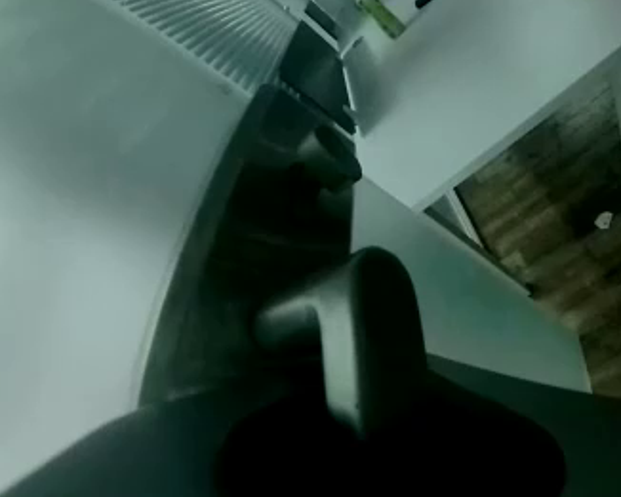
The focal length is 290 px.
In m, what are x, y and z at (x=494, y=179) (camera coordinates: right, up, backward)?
(0.800, 0.294, -1.061)

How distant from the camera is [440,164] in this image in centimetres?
40.8

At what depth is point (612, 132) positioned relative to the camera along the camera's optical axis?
636mm

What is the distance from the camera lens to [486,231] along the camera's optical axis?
1.027 metres

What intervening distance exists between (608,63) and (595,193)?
2.488 ft

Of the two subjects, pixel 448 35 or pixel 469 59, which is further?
pixel 448 35

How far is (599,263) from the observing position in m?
0.625

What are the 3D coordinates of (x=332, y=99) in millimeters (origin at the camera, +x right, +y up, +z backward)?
(43, 369, -657)

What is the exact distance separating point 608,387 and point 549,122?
1.064 meters

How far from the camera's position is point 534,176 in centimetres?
89.8

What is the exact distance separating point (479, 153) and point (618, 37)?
0.902ft

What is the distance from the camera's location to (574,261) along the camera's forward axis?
27.51 inches

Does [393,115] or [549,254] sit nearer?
[393,115]

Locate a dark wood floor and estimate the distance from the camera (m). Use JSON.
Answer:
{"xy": [608, 210], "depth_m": 0.623}

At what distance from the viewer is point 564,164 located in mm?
792

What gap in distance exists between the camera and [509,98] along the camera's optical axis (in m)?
0.324

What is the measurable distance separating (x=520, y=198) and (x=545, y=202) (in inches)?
4.25
